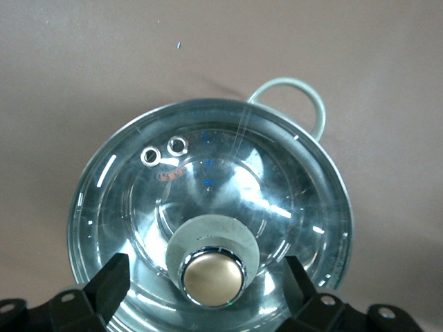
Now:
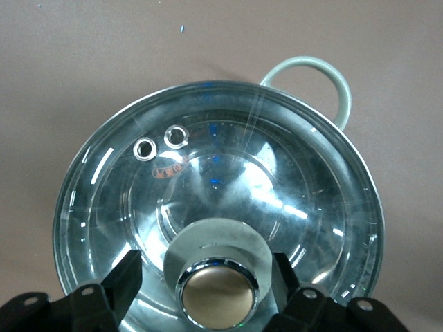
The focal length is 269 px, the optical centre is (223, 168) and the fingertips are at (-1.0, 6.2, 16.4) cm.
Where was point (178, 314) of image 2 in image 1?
[175, 305]
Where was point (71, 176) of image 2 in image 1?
[84, 180]
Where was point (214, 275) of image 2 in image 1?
[210, 260]
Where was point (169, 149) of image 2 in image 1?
[171, 156]
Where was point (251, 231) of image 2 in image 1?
[241, 225]
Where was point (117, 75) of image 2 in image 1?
[118, 86]
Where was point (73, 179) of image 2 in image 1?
[86, 182]
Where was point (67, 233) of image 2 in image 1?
[78, 229]
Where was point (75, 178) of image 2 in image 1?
[87, 182]
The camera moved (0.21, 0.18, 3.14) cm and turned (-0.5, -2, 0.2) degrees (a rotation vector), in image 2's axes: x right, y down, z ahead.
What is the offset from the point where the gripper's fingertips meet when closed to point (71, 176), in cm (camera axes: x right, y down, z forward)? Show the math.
Same point in image 1: (84, 180)
Lens distortion: small
With the camera's turn undone = (84, 180) rotated by (0.5, 2, -0.2) degrees = (96, 178)
Shift in x = 96 - 71 = 25 px
Pixels from centre = 96 - 223 = -127 px
Depth = (focal length * move right - pixels from centre * move ahead) / shift = (269 * 0.21 - (-127) * 3.14) / 25 = (56.49 - (-398.78)) / 25 = 455.27 / 25 = 18.2 cm
Right of the camera = (x - centre x) * depth / focal length = (71 - 223) * 18.2 / 269 = -10.3 cm
Down from the camera = (y - centre y) * depth / focal length = (176 - 168) * 18.2 / 269 = 0.5 cm
Offset = (right, down, depth) - fingertips = (-10.3, 0.5, 18.2) - (-1.0, 6.2, 16.4) = (-9.3, -5.7, 1.8) cm
Between the fingers? no
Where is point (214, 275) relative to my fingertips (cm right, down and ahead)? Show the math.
Same point in image 1: (210, 260)
Lens distortion: small
With the camera's turn undone = (210, 260) rotated by (0.5, 2, -0.2) degrees = (220, 257)
Shift in y = 257 - 275 = -18 px
Pixels from centre = 257 - 168 = 89 px
Depth = (focal length * move down - pixels from centre * move ahead) / shift = (269 * 0.18 - 89 * 3.14) / (-18) = (48.42 - 279.46) / (-18) = -231.04 / (-18) = 12.8 cm
Right of the camera = (x - centre x) * depth / focal length = (214 - 223) * 12.8 / 269 = -0.4 cm
Down from the camera = (y - centre y) * depth / focal length = (275 - 168) * 12.8 / 269 = 5.1 cm
Offset = (right, down, depth) - fingertips = (-0.4, 5.1, 12.8) - (-1.0, 6.2, 16.4) = (0.6, -1.1, -3.6) cm
Between the fingers? maybe
